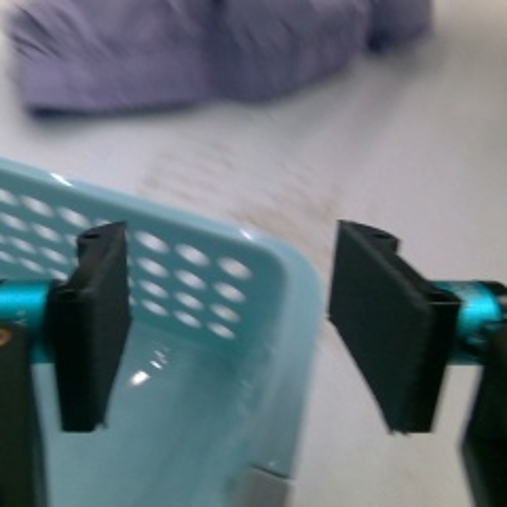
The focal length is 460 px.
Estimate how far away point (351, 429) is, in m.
0.195
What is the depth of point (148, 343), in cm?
21.2
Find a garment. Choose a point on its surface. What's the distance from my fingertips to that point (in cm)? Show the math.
Where the fingertips would meet: at (231, 261), depth ≈ 11.2 cm
Garment: at (113, 55), depth ≈ 28.9 cm
Ahead = object depth - fingertip depth = 28.9 - 11.2 = 17.7 cm
Right of the fingertips ≈ -5.9 cm
Down from the fingertips ≈ -12.7 cm
Total distance = sqrt(ahead^2 + right^2 + down^2) = sqrt(17.7^2 + (-5.9)^2 + (-12.7)^2) = 22.6 cm
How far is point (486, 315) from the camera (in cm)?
7.8
